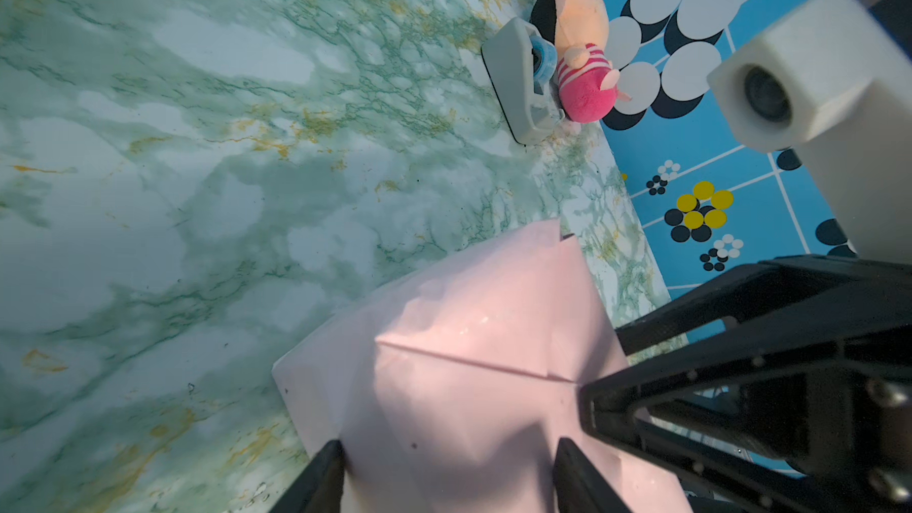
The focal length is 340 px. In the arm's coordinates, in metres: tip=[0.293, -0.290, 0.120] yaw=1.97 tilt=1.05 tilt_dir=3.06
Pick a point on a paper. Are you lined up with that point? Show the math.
Paper: pixel (466, 390)
Where the gripper would land if lowered straight down: (443, 458)
Error right in the image ≈ -0.010 m, after correcting for the viewing angle (in raw pixels, the point is right of the landing spot)
Error up in the image ≈ 0.015 m
Image right, in the arm's axes = (cos(yaw), sin(yaw)) = (cos(1.97), sin(1.97)) = (-0.389, 0.921)
Image up, in the arm's axes = (-sin(yaw), cos(yaw)) = (-0.921, -0.389)
Move = error right × image right + error up × image up = -0.010 × (-0.389, 0.921) + 0.015 × (-0.921, -0.389) = (-0.010, -0.015) m
Goal = tip + move = (0.293, -0.290) + (-0.010, -0.015) = (0.283, -0.305) m
Length of the move = √((-0.010)² + (-0.015)²) = 0.018 m
Lined up (within 0.02 m)? 0.018 < 0.02, so yes
